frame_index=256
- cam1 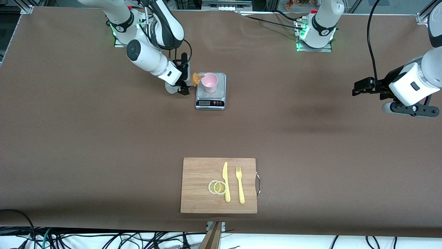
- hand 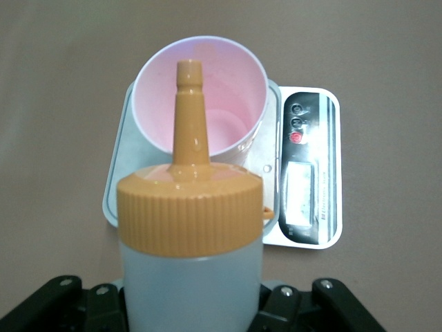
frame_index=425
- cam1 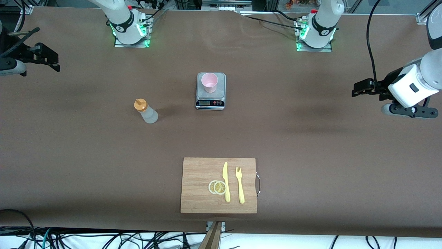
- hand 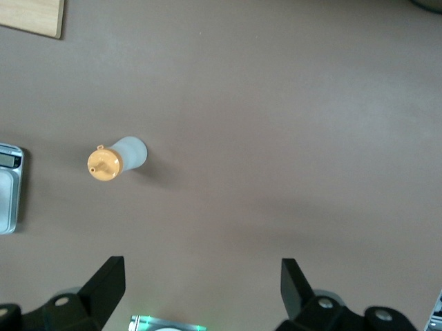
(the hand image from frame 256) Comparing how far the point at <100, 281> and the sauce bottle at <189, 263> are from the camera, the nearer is the sauce bottle at <189, 263>.
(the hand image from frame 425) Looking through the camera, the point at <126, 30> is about 547 millimeters away.
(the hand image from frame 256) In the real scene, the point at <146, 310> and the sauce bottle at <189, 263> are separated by 25 millimeters, point to point.
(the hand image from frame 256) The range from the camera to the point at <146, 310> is 81 millimeters.
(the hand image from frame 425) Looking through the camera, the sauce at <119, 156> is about 457 millimeters away.
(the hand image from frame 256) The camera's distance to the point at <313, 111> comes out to 249 millimeters.
